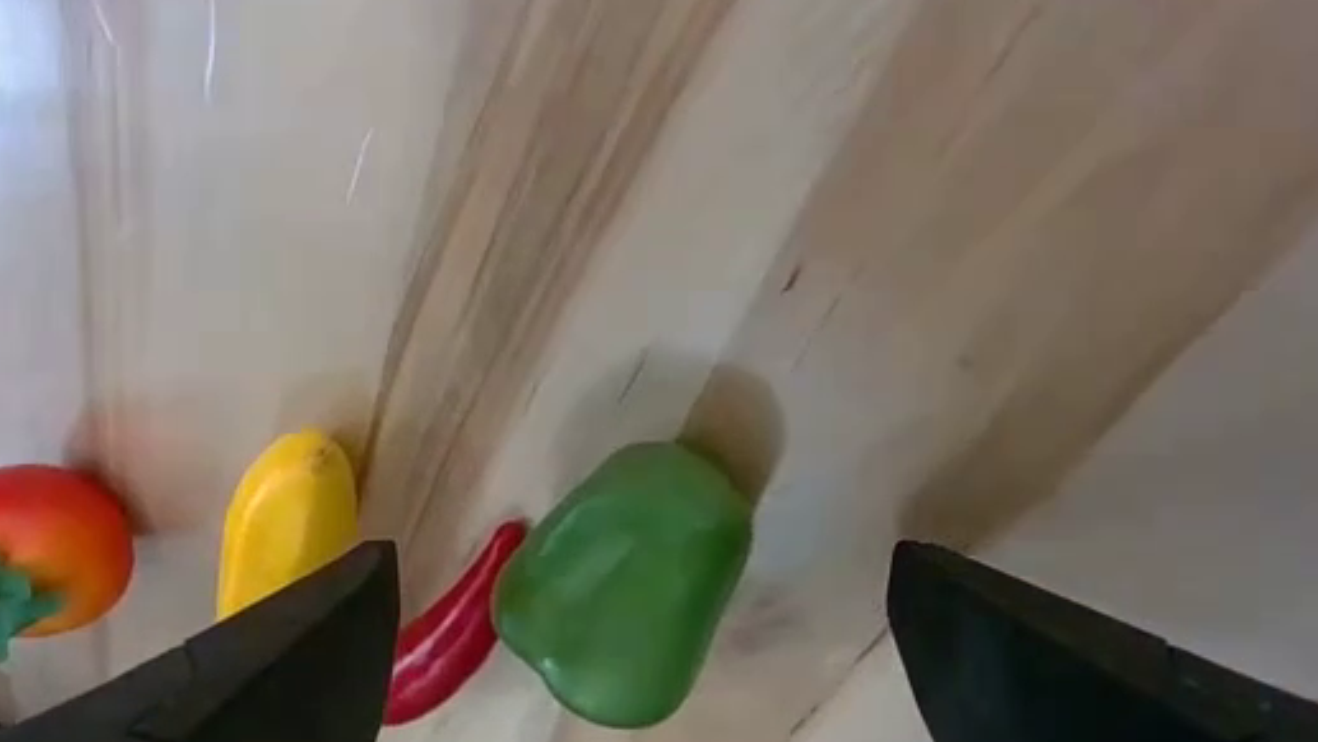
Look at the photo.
the green pepper depth (from camera)	10.3 cm
the green pepper physical width	3.6 cm
